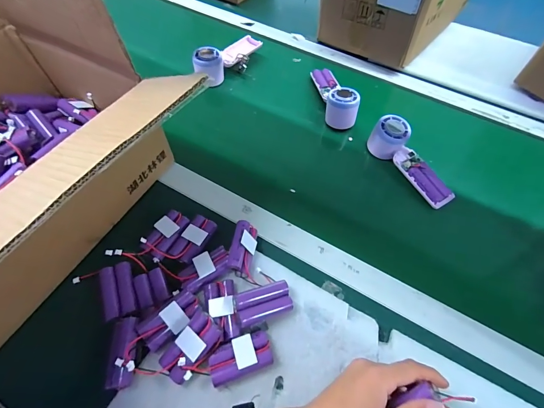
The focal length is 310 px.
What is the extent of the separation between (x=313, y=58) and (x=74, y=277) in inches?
23.52

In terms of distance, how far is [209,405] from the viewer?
33.3 centimetres

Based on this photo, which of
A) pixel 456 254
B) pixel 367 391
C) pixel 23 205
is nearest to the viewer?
pixel 23 205

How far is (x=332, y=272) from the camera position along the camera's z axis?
422mm

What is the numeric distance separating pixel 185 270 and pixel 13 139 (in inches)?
10.28

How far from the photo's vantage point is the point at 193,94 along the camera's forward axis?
29.9 cm

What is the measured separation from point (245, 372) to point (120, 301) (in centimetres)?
16.9

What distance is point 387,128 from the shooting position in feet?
1.613

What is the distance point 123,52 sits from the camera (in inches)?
13.64

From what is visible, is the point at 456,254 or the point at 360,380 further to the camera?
the point at 456,254

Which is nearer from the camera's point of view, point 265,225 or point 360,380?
point 360,380

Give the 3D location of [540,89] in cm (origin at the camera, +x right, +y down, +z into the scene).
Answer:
(51.2, -21.9, 57.1)

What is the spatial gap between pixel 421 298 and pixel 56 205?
40.5 cm

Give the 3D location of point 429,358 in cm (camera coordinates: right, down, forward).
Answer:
(17.8, 17.4, 35.4)

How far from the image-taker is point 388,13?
0.575m

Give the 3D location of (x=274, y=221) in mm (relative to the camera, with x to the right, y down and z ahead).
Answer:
(5, 25, 459)

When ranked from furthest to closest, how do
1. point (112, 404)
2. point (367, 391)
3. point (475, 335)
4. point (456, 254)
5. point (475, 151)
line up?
point (475, 151) > point (456, 254) > point (475, 335) > point (112, 404) > point (367, 391)

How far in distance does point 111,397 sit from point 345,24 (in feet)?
2.405

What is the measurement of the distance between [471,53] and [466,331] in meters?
0.623

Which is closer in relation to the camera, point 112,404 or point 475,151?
point 112,404

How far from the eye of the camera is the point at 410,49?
23.66 inches

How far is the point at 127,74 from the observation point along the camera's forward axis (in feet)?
1.212

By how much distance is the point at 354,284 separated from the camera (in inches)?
16.22
